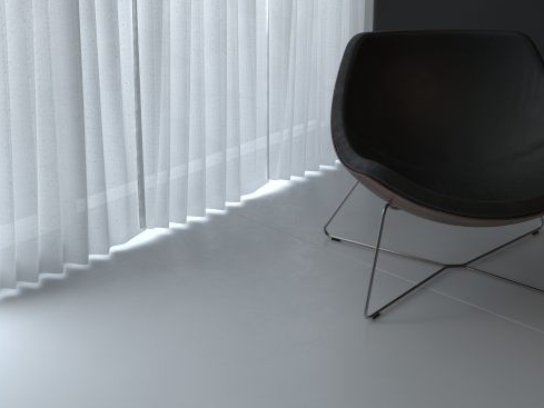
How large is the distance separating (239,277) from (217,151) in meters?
0.56

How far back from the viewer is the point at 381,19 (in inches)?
154

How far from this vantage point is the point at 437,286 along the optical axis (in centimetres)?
302

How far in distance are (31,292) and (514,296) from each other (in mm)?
1435

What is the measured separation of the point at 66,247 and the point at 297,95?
1.10 meters

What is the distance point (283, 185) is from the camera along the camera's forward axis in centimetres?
378

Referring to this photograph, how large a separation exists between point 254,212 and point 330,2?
2.83 feet

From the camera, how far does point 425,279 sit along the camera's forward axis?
3.03 metres

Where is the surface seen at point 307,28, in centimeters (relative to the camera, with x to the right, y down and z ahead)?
(13, -65, 361)

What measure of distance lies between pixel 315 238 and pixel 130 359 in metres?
0.92

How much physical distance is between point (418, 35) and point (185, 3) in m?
0.78

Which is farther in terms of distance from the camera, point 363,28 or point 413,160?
point 363,28

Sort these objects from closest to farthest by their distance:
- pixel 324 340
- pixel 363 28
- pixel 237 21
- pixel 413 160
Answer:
1. pixel 324 340
2. pixel 413 160
3. pixel 237 21
4. pixel 363 28

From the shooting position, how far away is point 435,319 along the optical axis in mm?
2835

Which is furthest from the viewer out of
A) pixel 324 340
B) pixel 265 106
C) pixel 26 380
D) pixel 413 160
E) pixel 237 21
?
pixel 265 106

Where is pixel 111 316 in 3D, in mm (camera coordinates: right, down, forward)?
(-455, 315, 2847)

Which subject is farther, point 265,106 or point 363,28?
point 363,28

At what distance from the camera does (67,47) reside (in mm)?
2862

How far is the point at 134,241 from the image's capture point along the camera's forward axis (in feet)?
10.9

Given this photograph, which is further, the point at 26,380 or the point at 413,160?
the point at 413,160

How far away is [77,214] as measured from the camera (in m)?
3.06

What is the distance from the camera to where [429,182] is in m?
3.01

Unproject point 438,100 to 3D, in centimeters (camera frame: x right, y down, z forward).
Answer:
(55, -34, 322)
